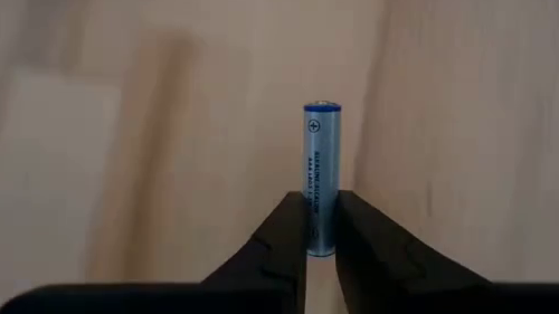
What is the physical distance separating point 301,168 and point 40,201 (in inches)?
3.78

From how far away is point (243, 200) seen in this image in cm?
13.6

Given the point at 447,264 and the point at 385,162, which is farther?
the point at 385,162

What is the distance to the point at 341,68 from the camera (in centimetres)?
14.2

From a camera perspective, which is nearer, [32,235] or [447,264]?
[447,264]

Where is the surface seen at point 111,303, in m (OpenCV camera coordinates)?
(-0.017, 0.014, 0.036)

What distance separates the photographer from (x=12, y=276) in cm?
13.0

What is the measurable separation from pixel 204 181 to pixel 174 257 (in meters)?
0.029

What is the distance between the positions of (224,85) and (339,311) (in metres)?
0.095

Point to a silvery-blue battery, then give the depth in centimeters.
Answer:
(321, 168), 9.8 centimeters

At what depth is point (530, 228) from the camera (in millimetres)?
142

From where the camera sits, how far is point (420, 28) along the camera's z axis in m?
0.145

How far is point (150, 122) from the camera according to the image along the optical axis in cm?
13.6

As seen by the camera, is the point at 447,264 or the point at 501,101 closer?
the point at 447,264

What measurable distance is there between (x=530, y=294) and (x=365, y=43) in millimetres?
124

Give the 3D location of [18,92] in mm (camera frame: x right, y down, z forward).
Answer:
(-97, -24, 134)

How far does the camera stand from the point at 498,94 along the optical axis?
14.5 centimetres

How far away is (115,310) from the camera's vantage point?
0.036 metres
